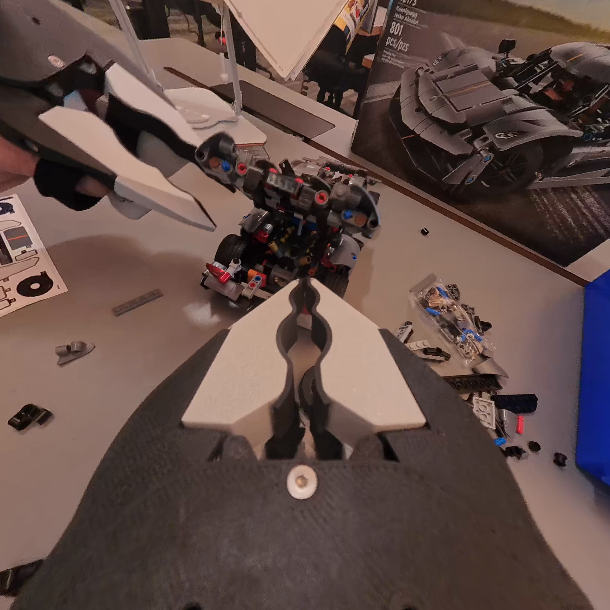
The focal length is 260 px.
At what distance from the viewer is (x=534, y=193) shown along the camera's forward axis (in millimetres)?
340

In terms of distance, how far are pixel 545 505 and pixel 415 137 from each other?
450mm

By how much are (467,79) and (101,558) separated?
0.481 m

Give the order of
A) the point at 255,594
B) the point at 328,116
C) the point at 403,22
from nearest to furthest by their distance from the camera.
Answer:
the point at 255,594 → the point at 403,22 → the point at 328,116

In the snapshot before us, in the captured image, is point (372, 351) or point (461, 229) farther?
point (461, 229)

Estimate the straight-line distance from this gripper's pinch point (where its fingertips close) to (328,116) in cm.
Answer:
54.4

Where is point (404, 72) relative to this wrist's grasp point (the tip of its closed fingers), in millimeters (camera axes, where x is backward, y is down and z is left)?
(-197, -302, -136)

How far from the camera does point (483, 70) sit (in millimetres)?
303

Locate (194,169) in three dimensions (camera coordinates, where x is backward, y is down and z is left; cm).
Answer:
(-36.0, -19.0, 15.5)

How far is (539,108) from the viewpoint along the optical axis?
0.959 ft

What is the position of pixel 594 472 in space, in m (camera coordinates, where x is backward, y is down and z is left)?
(-0.203, 0.133, -0.230)

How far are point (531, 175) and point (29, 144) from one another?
488 mm

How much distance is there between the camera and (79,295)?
229 millimetres

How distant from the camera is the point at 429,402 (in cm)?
6.9

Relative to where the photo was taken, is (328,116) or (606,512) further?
(328,116)

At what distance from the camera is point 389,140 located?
41.3cm

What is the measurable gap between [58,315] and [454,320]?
14.47 inches

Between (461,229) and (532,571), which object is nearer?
(532,571)

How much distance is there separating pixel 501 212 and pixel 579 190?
0.079 m

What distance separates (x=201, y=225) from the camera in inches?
7.49

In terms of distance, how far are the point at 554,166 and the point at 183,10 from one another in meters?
2.593

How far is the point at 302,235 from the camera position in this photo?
0.230m

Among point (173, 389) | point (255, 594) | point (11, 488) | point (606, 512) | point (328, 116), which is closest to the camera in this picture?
point (255, 594)

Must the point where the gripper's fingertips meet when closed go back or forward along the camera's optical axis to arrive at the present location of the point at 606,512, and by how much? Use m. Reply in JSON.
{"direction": "forward", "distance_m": 0.045}

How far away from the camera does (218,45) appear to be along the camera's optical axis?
2359 millimetres

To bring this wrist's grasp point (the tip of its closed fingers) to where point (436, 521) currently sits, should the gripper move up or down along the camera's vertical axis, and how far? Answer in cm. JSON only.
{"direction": "down", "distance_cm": 5.2}

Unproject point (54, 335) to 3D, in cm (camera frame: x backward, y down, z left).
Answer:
(-20.7, 2.4, 20.3)
